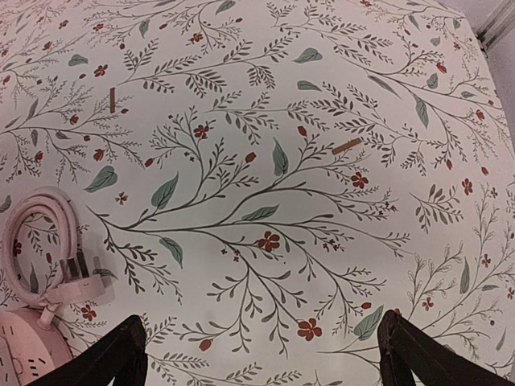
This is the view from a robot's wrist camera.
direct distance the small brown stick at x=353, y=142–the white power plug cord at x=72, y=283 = 25.1 cm
